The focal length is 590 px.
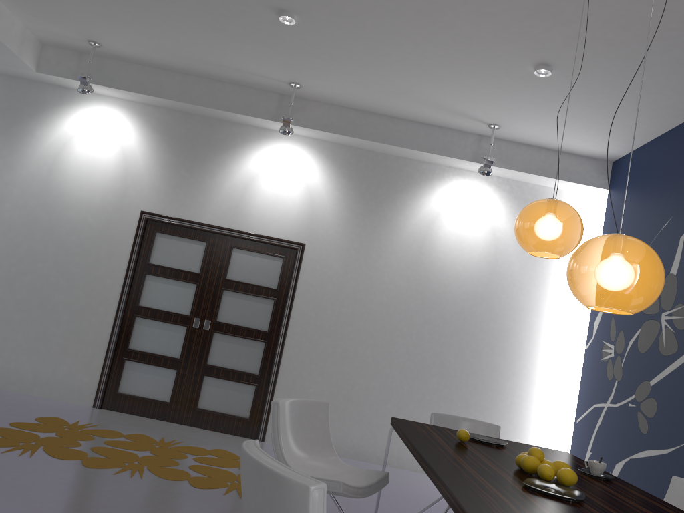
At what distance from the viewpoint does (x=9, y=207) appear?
243 inches

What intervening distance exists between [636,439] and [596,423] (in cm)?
69

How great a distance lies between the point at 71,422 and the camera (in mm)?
5185

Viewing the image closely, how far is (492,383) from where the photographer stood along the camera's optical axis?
20.1ft

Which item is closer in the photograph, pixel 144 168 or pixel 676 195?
pixel 676 195

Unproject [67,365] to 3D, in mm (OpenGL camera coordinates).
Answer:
(-2788, -1101, -6009)

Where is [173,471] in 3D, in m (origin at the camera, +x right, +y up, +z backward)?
(-1.23, -1.57, -4.32)

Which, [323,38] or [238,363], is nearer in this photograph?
[323,38]

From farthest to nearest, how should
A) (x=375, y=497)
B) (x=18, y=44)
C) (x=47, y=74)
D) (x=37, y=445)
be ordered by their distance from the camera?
1. (x=47, y=74)
2. (x=18, y=44)
3. (x=375, y=497)
4. (x=37, y=445)

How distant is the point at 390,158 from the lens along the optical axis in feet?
20.9

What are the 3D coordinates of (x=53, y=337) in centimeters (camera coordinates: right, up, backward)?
(-294, -83, -603)

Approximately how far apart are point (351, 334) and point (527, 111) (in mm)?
2753

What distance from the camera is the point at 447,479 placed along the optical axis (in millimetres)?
2196

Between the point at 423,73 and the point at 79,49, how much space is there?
353 centimetres

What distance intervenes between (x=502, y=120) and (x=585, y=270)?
3682 millimetres

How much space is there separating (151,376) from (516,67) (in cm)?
450

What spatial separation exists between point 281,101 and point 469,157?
2.03 meters

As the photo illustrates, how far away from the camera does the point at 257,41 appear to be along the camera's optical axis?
5048mm

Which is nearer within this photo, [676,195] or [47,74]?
[676,195]

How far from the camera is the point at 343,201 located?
20.7 feet

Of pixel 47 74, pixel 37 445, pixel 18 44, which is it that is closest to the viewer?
pixel 37 445

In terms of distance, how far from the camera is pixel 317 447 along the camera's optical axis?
11.4ft

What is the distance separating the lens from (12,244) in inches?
241
